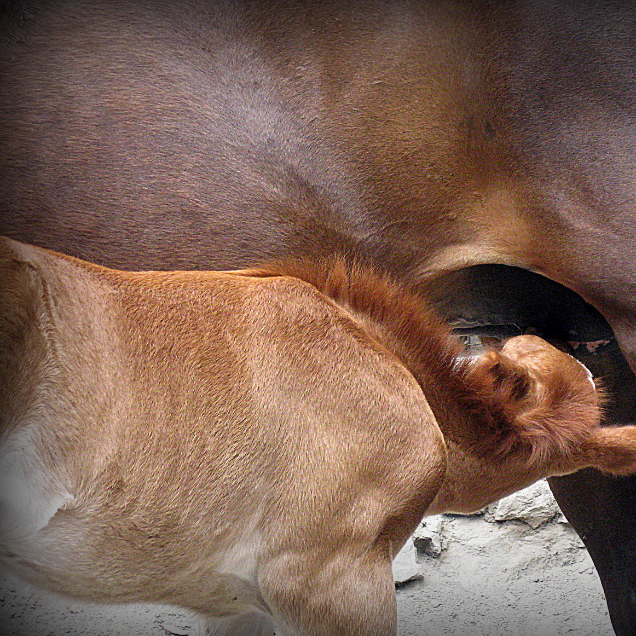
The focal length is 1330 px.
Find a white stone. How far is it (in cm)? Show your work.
Position in the image: (525, 506)
Edges: (484, 514), (555, 501)
Size in pixels = sqrt((555 - 484)^2 + (514 - 501)^2) = 72 px
Actual size ≈ 15.0 cm
Depth = focal length * actual size / size in pixels = 1330 * 15.0 / 72 = 277.1 cm
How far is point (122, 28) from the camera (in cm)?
159.8
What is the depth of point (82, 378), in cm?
131.2
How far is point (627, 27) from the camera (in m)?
1.60
